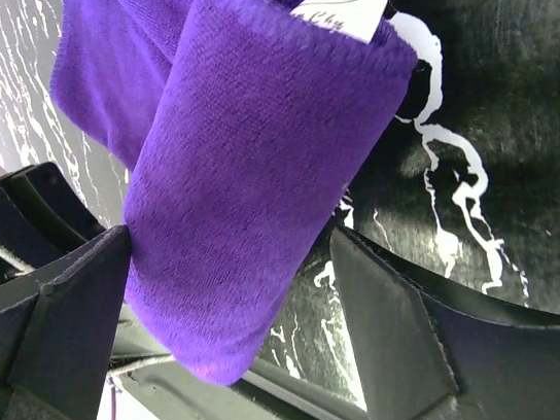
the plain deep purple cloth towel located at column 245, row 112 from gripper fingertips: 61 millimeters.
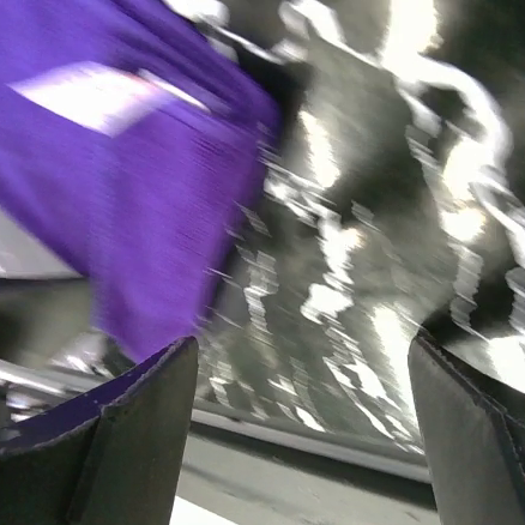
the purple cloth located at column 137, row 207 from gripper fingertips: 79 millimeters.
